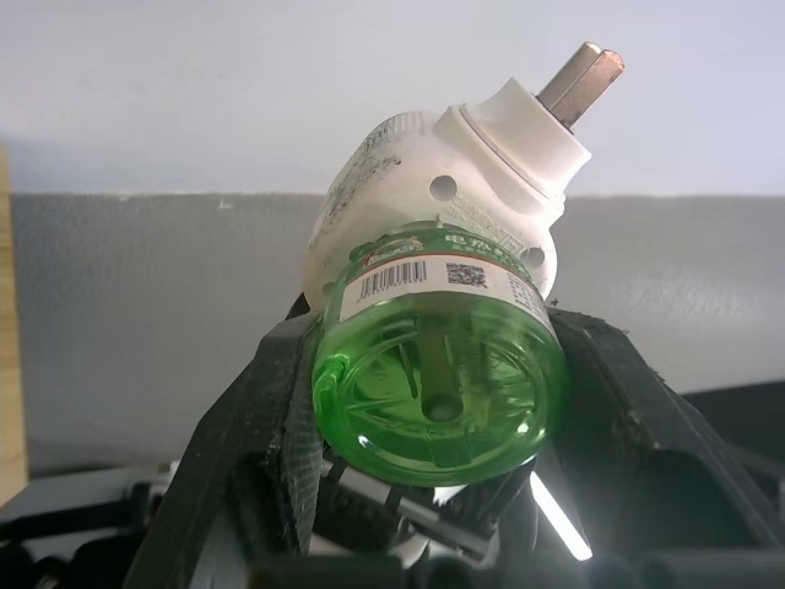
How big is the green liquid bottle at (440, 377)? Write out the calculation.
True size ≈ 4.8 cm
Edges: (440, 228), (440, 485)
Size in pixels = 485 - 228 = 257 px
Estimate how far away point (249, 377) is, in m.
0.075
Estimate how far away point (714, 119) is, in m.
0.567
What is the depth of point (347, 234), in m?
0.101
